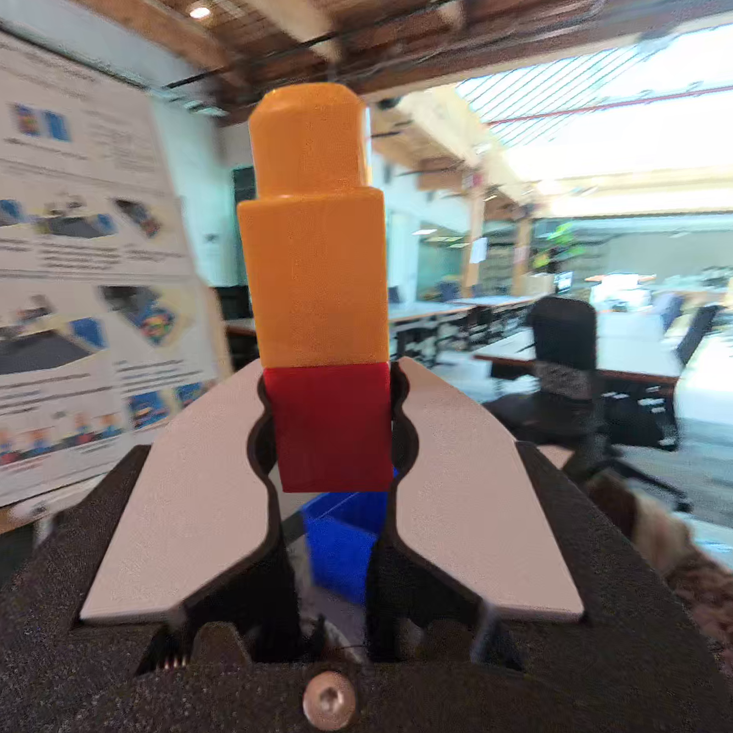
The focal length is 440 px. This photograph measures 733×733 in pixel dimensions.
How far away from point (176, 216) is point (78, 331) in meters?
0.204

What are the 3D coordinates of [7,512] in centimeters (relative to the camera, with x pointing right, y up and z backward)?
(-30.8, -12.6, -34.5)

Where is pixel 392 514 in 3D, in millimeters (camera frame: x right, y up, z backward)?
(4, -26, -76)

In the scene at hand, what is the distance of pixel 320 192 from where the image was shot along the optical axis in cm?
9.5

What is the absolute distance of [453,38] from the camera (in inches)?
165.81

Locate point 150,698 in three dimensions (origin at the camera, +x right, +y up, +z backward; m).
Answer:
(-0.025, -0.038, -0.046)

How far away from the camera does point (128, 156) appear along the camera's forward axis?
504mm

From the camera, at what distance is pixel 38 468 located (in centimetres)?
36.5

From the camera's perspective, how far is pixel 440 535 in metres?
0.073

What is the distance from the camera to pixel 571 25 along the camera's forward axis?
3.731 meters

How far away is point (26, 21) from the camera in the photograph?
3688 mm

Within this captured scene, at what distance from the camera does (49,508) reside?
1.175ft

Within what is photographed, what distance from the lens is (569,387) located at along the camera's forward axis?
34.4 cm

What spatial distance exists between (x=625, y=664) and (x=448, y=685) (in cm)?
2.5
